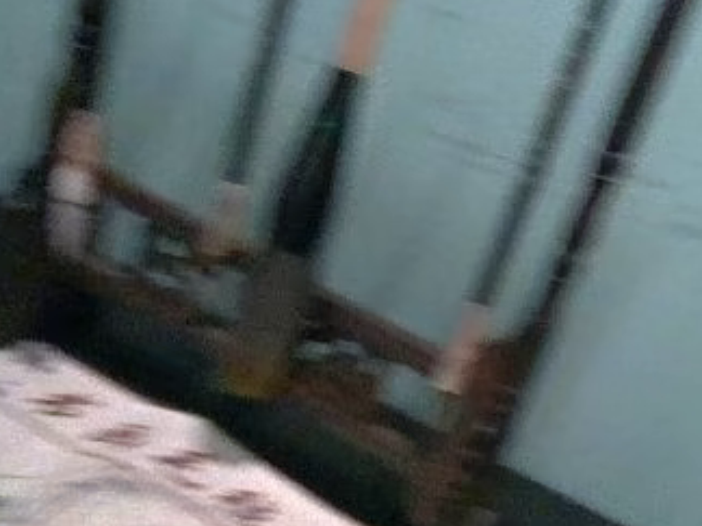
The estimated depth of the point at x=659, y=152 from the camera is 0.403 m.
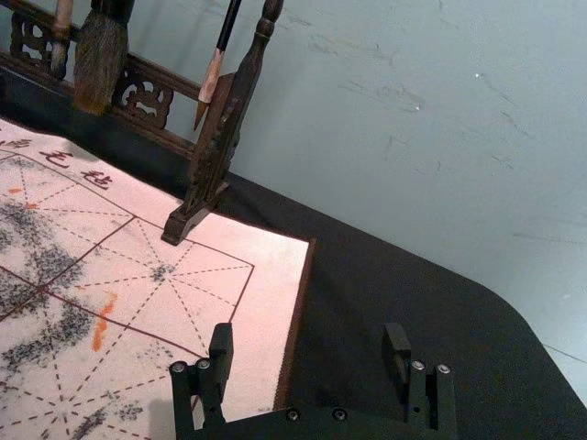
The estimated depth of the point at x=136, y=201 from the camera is 0.296 m.
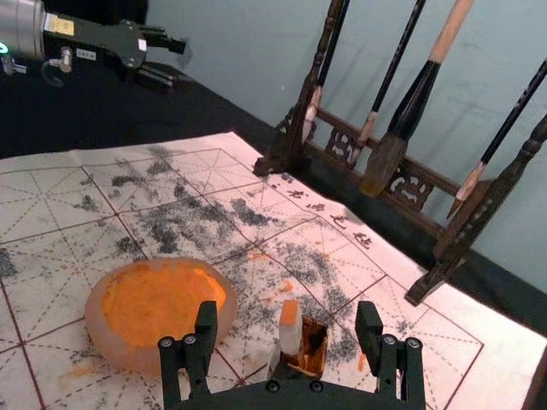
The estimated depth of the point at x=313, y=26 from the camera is 0.540 m.
